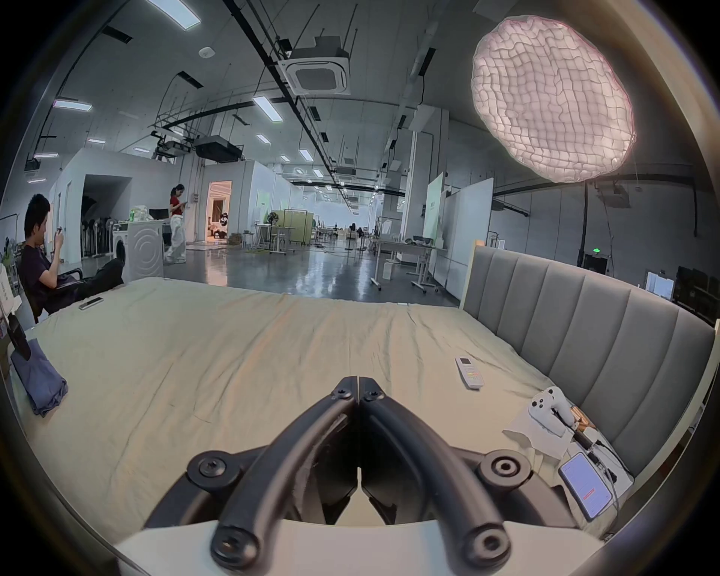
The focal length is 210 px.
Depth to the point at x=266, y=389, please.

39.3 centimetres

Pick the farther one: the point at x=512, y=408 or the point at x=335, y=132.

the point at x=335, y=132

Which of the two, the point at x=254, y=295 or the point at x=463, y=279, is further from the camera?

the point at x=463, y=279

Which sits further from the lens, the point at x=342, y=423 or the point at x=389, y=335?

the point at x=389, y=335

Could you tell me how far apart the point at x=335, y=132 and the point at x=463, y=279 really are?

658.4 centimetres

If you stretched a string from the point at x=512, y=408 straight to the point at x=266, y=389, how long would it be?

56.8 centimetres

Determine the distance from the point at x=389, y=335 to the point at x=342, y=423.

65.0 centimetres

